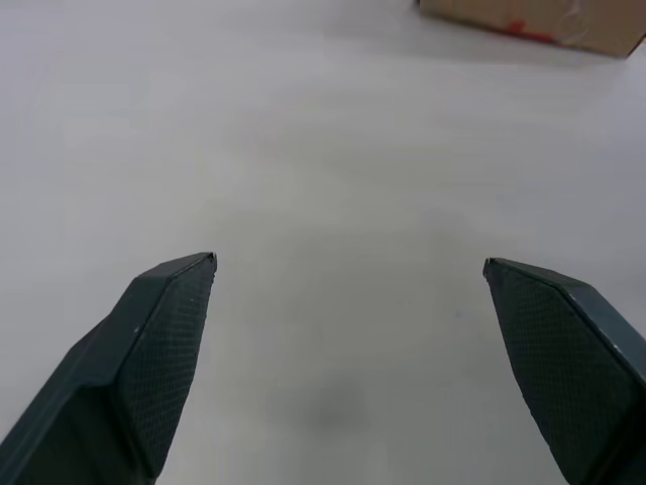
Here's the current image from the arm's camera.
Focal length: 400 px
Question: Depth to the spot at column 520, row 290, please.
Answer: Around 85 mm.

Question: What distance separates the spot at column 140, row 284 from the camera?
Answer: The camera is 72 mm from the spot at column 140, row 284.

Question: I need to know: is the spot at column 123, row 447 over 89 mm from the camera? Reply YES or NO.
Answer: NO.

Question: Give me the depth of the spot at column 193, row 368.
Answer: Roughly 84 mm from the viewpoint.

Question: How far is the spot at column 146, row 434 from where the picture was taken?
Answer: Roughly 63 mm.

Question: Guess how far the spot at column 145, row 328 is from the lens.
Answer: The depth is 63 mm.

